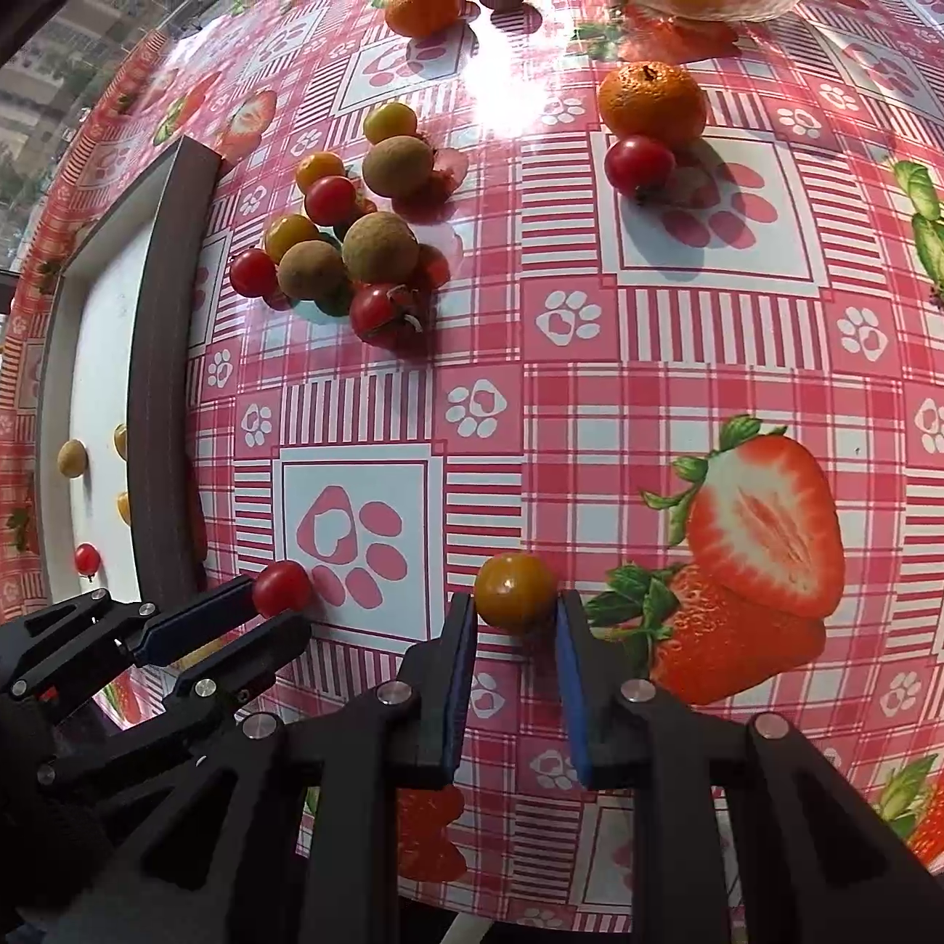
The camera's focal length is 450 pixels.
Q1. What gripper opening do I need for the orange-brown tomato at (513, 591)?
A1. My estimate is 0.021 m.

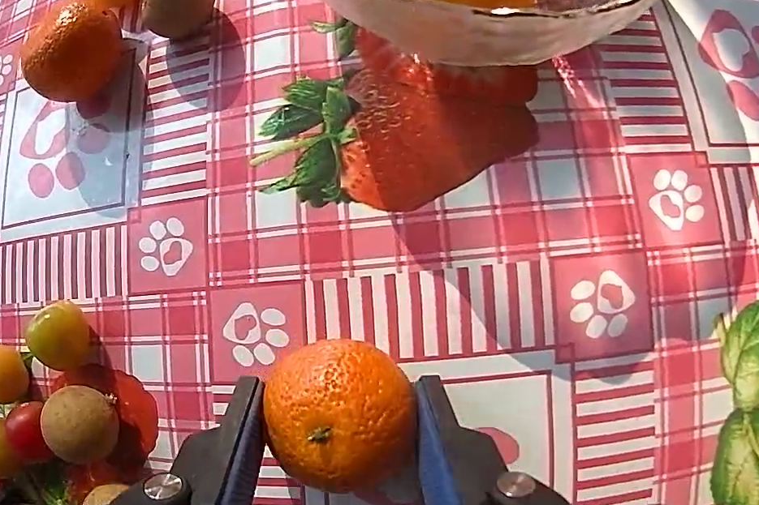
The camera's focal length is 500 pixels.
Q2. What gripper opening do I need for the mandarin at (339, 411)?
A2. My estimate is 0.033 m.

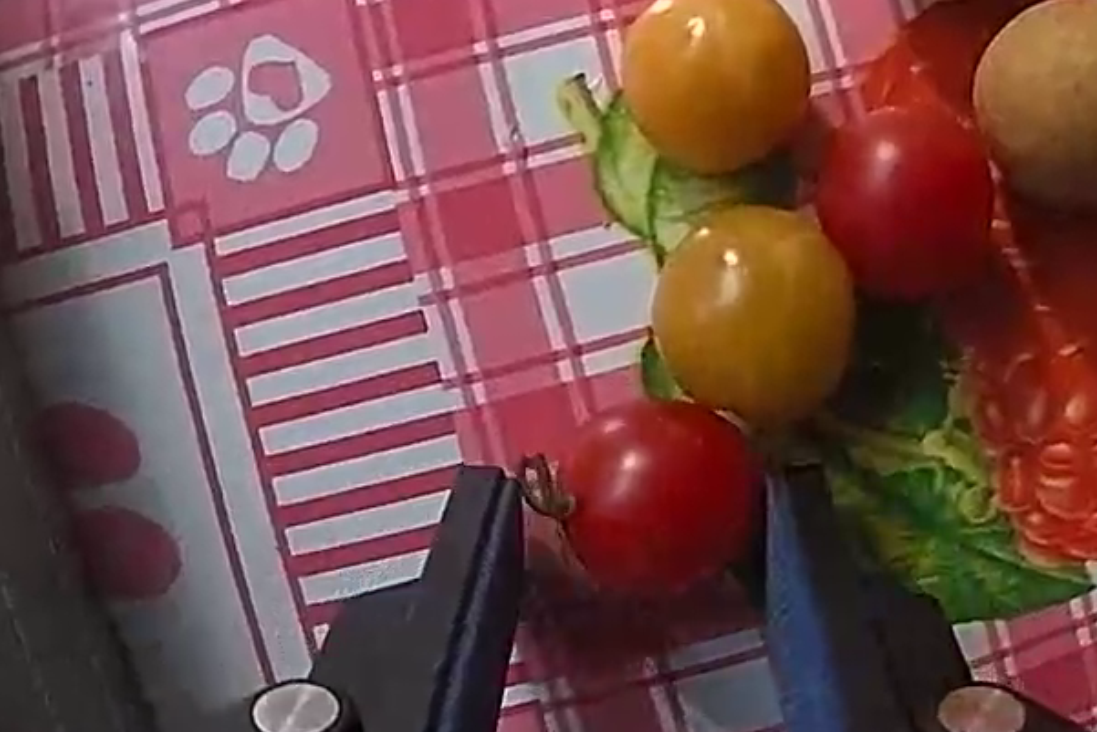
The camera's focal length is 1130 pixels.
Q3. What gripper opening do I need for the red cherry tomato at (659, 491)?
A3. My estimate is 0.023 m.

